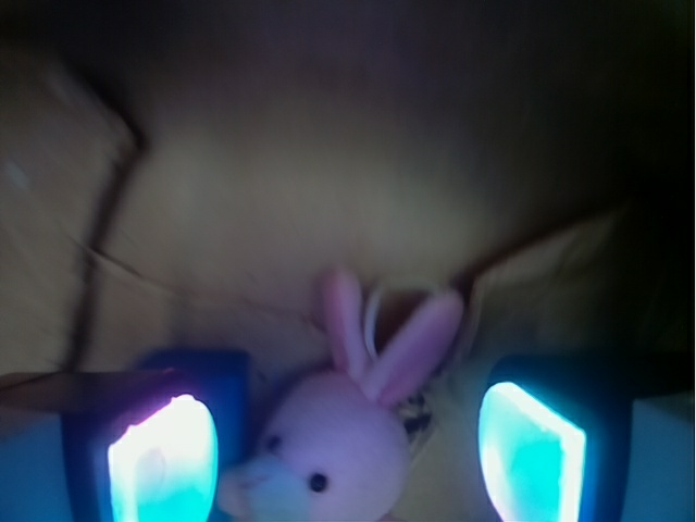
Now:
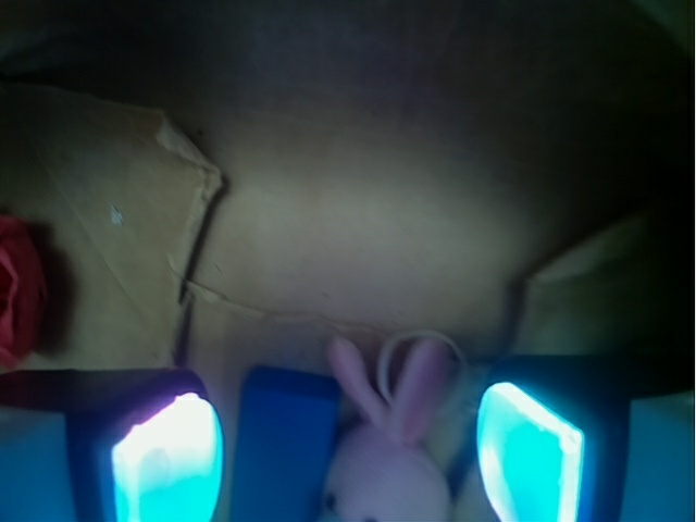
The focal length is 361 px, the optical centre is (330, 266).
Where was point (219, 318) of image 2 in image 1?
[127, 296]
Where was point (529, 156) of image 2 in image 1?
[492, 139]
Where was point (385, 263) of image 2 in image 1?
[321, 247]
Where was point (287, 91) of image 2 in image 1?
[223, 36]
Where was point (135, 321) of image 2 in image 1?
[33, 293]
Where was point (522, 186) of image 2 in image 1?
[481, 173]
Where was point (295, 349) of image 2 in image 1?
[213, 337]
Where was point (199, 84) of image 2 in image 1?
[121, 19]
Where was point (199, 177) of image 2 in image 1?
[112, 130]
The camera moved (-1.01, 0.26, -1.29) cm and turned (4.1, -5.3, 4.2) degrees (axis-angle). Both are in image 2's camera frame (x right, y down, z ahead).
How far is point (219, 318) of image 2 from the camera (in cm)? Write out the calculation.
Same point in image 1: (127, 296)
Lens distortion: small
With the camera's turn undone = (127, 296) rotated by (-4.1, 5.3, -4.2) degrees = (171, 333)
Parallax in x = 171 - 219 = -48 px
Pixels from centre = 171 - 330 = -159 px
Depth = (focal length · move right - pixels from centre · move ahead) / parallax = (361 · (-1.01) - (-159) · (-1.29)) / (-48) = (-364.61 - 205.11) / (-48) = -569.72 / (-48) = 11.9 cm
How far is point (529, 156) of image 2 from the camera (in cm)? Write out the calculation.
Same point in image 1: (492, 139)
Lens distortion: small
With the camera's turn undone = (492, 139) rotated by (-4.1, 5.3, -4.2) degrees = (520, 149)
Parallax in x = 520 - 529 = -9 px, too small to triangulate
Depth ≈ 10.5 cm
